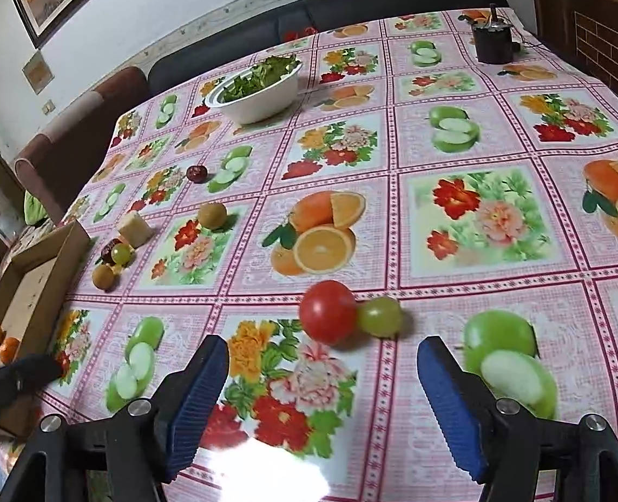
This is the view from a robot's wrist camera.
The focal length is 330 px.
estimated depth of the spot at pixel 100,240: 15.4 inches
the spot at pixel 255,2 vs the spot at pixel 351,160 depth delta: 42.2 inches
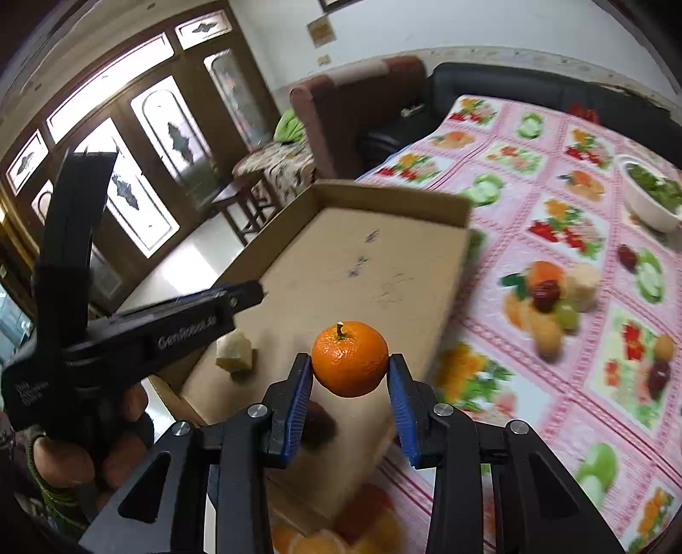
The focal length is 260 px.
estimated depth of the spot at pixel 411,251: 9.8 inches
